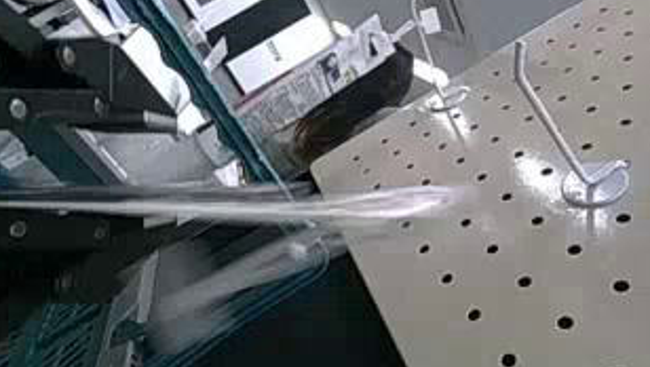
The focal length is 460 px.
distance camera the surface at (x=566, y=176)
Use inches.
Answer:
About 9.9 in from the camera.
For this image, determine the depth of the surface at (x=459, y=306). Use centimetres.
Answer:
22.4 cm or so.
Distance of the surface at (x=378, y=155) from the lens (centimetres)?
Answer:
Estimated at 38.0 cm.
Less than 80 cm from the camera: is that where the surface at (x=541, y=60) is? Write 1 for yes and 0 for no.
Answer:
1
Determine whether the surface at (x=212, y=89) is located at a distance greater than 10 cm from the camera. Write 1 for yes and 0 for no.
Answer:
1
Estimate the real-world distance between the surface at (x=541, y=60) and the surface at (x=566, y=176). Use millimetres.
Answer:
Estimated: 159 mm.
